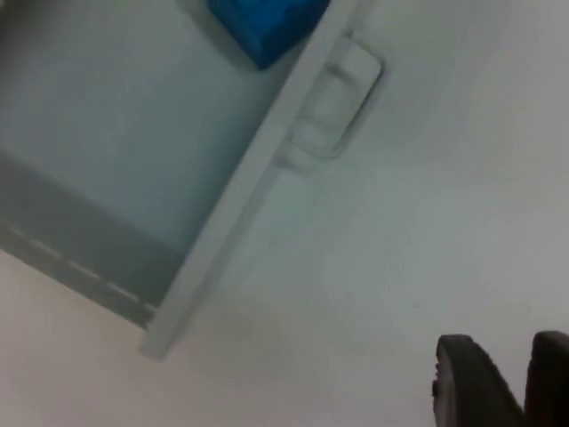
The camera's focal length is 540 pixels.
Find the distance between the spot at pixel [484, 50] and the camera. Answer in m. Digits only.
0.325
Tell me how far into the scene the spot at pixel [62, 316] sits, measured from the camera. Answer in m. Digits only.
0.327
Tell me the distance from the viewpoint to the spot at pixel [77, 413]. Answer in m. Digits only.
0.318
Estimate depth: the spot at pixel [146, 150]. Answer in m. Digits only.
0.333
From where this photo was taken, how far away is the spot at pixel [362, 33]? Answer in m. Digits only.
0.333
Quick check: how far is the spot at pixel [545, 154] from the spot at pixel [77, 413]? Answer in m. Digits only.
0.306
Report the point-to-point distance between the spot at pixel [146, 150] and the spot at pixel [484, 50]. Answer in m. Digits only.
0.211
